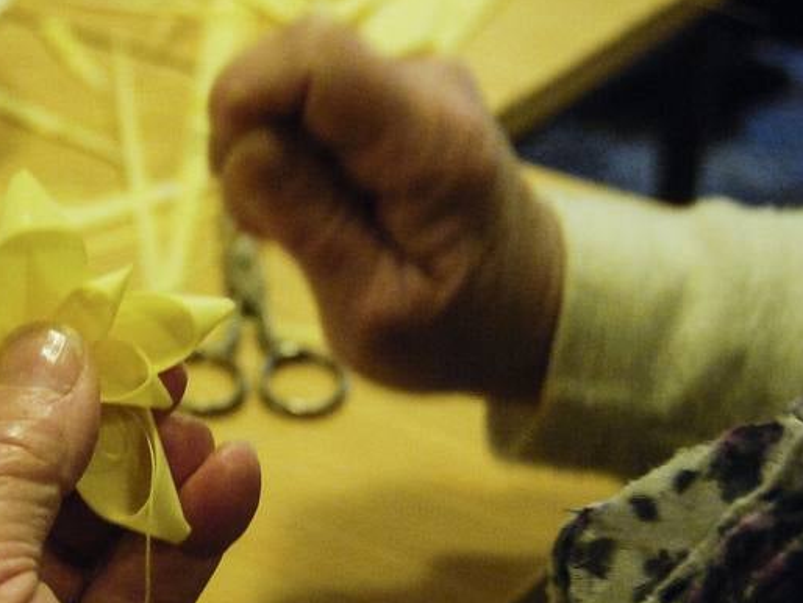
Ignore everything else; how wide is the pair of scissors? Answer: 4.0 centimetres
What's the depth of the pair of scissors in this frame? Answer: 87.4 centimetres
